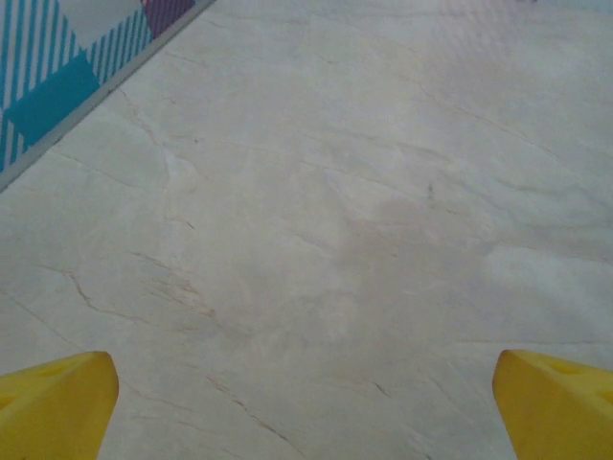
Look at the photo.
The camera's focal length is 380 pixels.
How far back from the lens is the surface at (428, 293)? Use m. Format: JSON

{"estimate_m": 0.169}

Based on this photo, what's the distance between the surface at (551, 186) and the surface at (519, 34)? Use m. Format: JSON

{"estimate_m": 0.168}

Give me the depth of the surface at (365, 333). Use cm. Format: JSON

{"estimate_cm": 15.9}

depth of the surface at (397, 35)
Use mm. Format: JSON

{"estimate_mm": 299}

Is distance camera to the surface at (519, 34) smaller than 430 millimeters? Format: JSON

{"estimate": true}

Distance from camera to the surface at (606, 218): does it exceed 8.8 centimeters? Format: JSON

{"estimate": true}

